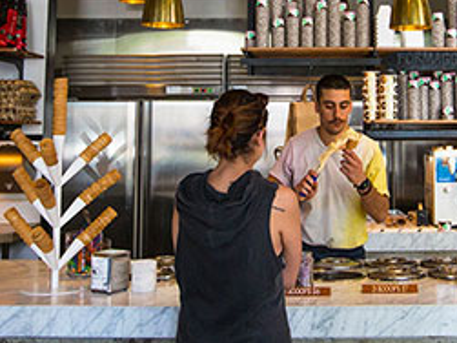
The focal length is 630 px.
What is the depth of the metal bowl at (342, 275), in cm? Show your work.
Endpoints: (313, 276), (363, 274)
Real size ≈ 19.7 cm
Size in pixels = sqrt((363 - 313)^2 + (276 - 274)^2) = 50 px
Depth = focal length * real size / size in pixels = 630 * 19.7 / 50 = 248.2 cm
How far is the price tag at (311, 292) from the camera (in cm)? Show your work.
Endpoints: (287, 291), (331, 291)
Real size ≈ 15.1 cm
Size in pixels = 331 - 287 = 44 px
Depth = focal length * real size / size in pixels = 630 * 15.1 / 44 = 216.2 cm
